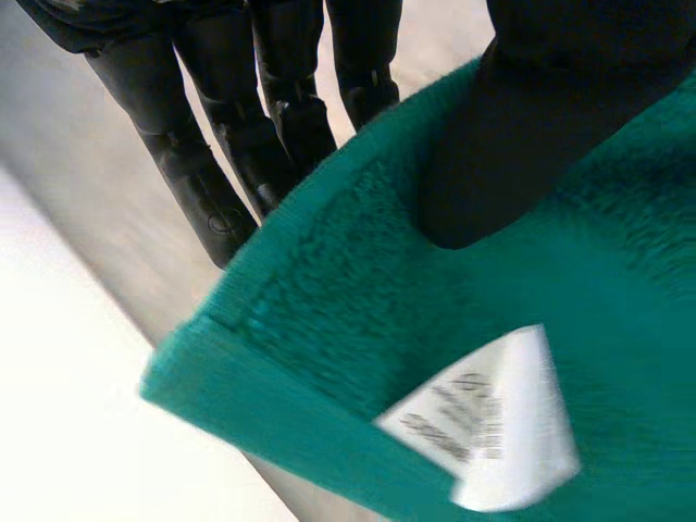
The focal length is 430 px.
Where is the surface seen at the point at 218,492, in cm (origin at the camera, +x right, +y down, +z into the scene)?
(-17.5, 30.5, 56.7)

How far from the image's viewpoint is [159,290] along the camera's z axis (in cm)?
70.4

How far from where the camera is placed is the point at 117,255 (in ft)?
2.378

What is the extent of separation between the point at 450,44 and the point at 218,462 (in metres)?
0.686

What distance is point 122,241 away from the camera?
2.395ft

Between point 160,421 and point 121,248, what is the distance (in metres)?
0.304

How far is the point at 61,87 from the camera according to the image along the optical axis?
0.820m

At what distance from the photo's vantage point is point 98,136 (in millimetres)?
783

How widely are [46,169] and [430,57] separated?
71.0 cm

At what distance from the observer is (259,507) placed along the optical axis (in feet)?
1.840

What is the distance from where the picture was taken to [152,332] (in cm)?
68.3

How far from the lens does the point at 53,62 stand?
0.836 metres

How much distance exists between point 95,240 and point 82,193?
0.099 meters

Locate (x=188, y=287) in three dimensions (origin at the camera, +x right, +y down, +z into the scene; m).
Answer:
(-0.262, 0.038, 0.696)

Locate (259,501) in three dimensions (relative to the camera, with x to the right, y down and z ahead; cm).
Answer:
(-11.9, 31.6, 56.5)

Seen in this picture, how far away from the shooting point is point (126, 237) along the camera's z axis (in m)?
0.731
